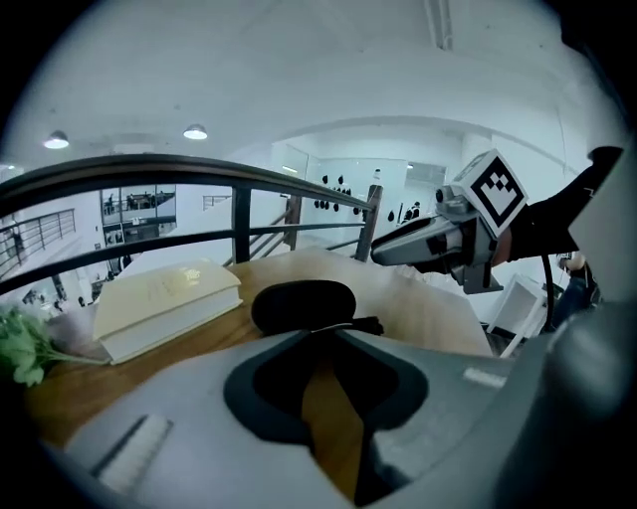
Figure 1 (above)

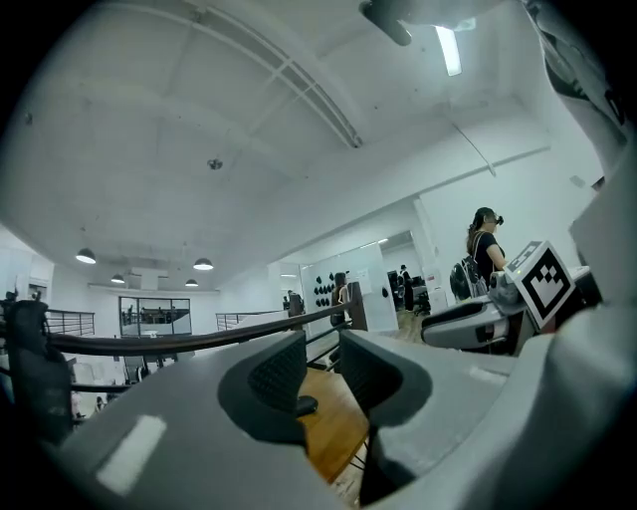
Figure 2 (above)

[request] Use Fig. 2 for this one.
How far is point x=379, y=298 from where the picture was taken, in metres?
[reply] 3.71 m
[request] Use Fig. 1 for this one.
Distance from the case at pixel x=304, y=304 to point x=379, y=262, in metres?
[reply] 0.10 m
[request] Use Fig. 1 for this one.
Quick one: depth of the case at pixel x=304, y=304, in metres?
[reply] 0.17 m
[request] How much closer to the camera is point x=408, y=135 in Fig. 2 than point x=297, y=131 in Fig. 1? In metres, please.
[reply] 0.34 m
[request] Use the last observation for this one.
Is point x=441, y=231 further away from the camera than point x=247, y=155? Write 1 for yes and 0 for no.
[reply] 0
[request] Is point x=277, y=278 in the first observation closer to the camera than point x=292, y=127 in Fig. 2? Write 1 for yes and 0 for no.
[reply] 1
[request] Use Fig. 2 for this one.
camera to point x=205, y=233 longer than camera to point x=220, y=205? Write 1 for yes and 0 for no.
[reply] 1
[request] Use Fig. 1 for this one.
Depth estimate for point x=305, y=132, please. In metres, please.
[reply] 2.07 m
